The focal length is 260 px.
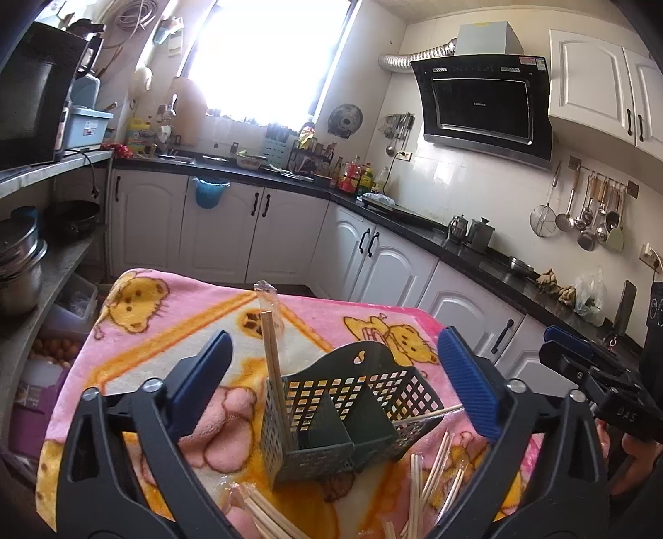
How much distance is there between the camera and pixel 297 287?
1673mm

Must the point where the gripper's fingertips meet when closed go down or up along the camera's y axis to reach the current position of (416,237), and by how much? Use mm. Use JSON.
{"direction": "up", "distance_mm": 140}

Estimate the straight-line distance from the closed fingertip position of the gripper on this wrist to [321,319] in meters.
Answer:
0.415

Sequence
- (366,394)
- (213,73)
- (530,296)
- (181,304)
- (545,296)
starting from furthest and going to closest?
1. (213,73)
2. (545,296)
3. (530,296)
4. (181,304)
5. (366,394)

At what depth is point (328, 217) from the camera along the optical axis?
4.970ft

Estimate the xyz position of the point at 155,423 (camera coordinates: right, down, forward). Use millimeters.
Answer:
(-48, 44, 48)

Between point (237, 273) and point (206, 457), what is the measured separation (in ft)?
4.335

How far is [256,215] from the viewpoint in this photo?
4.348 feet

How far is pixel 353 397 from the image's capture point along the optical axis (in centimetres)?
26.0

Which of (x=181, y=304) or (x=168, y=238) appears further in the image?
(x=168, y=238)

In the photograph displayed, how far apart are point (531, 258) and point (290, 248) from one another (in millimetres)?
1362

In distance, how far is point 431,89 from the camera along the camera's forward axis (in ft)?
4.028

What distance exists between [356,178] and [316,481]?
178.2 cm

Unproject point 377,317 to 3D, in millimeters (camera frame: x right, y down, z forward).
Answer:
(114, 131, 613)

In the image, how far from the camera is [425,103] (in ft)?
4.420

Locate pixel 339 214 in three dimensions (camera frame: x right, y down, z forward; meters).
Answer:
(0.051, -0.279, 1.431)

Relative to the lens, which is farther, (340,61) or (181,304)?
(340,61)

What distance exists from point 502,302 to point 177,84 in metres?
2.077

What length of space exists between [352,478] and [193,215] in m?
1.273

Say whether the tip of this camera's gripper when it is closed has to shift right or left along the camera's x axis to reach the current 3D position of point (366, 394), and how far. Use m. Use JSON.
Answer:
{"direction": "right", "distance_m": 0.039}

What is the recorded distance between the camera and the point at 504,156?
1050 millimetres

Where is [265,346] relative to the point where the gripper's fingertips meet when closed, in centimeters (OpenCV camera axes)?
(-5.3, 3.3, 6.8)

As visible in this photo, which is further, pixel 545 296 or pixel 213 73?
pixel 213 73

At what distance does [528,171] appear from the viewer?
98.3 centimetres

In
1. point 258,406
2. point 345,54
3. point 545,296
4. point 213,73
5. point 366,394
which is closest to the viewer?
point 366,394

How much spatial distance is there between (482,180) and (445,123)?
429 mm

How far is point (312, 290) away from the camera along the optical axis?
1.657 m
